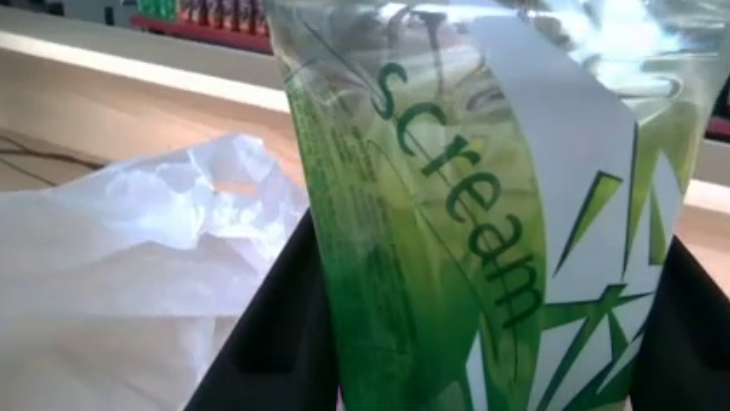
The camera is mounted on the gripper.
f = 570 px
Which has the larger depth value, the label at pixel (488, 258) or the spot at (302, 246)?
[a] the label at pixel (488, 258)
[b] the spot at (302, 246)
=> b
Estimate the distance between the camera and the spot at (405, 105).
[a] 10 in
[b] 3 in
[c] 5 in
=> b
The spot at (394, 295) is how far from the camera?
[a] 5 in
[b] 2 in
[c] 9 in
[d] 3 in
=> d
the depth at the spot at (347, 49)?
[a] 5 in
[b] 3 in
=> b
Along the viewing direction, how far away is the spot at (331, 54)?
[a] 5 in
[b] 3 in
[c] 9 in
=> b
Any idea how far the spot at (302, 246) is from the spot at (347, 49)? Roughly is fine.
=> 2 in
